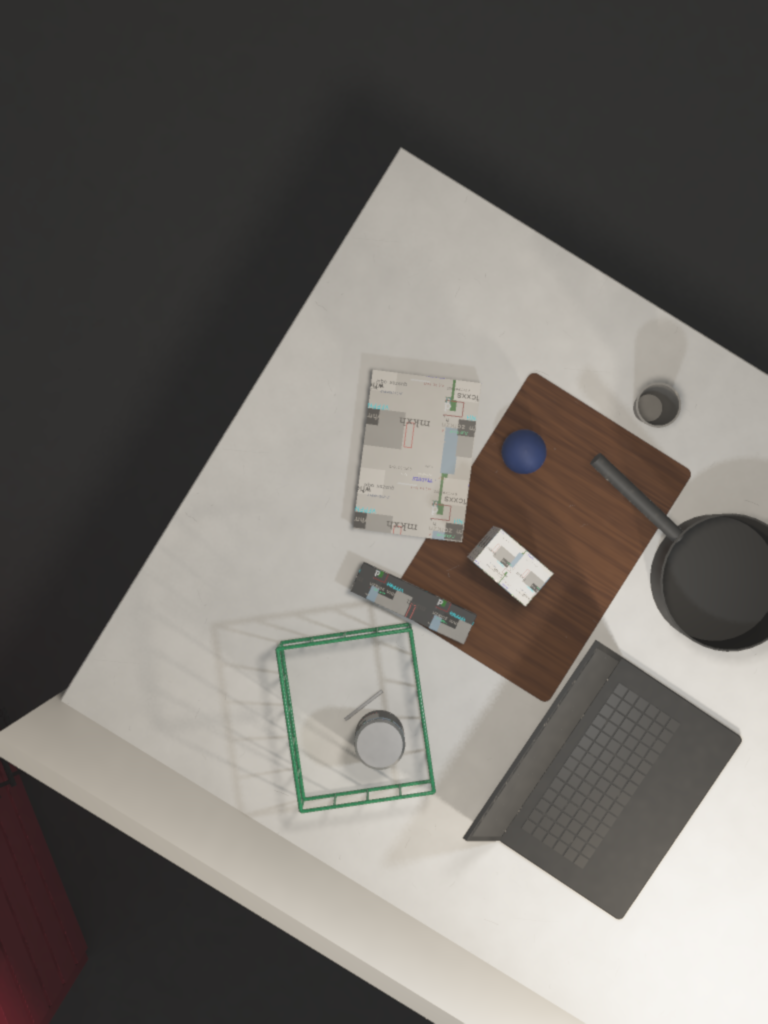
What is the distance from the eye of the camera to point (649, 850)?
8.436 ft

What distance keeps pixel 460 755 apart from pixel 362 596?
0.939 ft

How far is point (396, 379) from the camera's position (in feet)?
8.35

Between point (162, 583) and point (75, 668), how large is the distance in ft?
2.45

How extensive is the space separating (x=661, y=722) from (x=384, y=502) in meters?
0.53

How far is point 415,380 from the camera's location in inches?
100.16

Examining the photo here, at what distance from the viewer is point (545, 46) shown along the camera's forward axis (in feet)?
10.62

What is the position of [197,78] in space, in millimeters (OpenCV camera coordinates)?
(-353, -820, 3235)

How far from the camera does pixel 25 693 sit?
10.666ft

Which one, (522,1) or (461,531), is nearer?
(461,531)

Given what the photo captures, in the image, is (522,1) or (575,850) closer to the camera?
(575,850)

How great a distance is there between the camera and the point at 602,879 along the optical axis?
257.2cm

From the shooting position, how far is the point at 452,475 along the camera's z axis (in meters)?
2.55

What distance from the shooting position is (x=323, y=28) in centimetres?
323.4

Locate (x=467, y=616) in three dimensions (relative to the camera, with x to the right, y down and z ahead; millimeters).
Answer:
(124, 155, 2540)

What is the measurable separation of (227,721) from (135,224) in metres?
1.11

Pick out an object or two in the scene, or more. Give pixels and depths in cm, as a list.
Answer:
- box (510, 565): 241.2 cm
- book (417, 455): 254.6 cm
